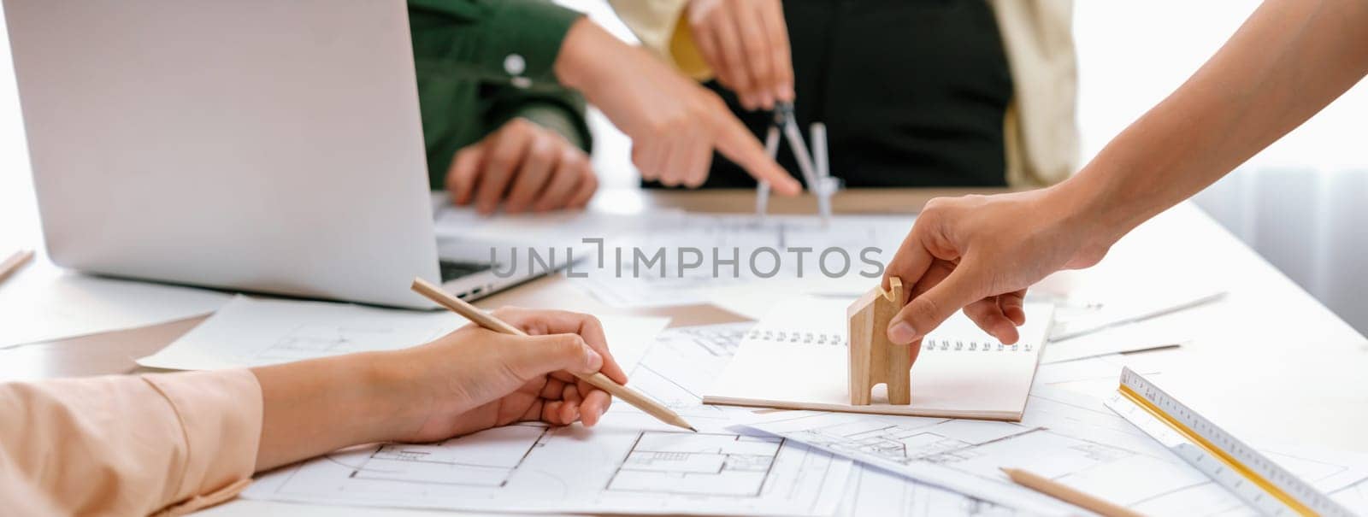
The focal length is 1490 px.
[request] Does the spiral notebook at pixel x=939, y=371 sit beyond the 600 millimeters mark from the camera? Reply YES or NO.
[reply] YES
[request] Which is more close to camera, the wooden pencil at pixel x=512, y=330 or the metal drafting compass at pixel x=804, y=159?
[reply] wooden pencil
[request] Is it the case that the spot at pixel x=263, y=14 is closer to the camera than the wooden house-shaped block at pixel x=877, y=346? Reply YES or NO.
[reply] NO
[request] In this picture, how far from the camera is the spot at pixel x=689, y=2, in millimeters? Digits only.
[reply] 1377
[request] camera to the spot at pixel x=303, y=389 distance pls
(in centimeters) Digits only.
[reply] 78.7
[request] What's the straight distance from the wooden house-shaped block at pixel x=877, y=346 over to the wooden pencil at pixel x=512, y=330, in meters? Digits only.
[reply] 0.205
